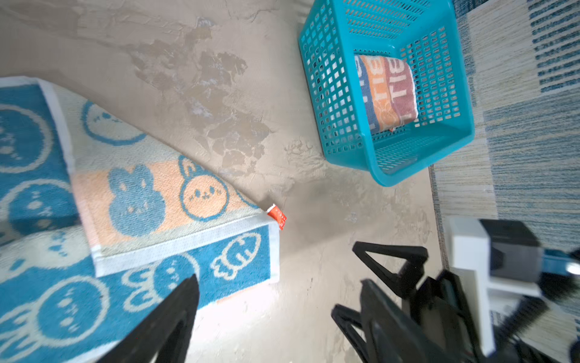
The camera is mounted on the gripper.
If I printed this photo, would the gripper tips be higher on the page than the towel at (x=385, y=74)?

No.

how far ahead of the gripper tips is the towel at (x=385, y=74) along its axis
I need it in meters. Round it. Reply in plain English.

Along the gripper's pointing direction, the towel at (x=385, y=74) lies ahead of the fingertips by 0.37 meters.

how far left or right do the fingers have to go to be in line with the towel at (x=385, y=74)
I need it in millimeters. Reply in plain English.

In the left-right direction, the towel at (x=385, y=74) is displaced from the claw by 216 millimeters right.

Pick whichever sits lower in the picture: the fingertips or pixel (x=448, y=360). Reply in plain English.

In the picture, pixel (x=448, y=360) appears lower than the fingertips.

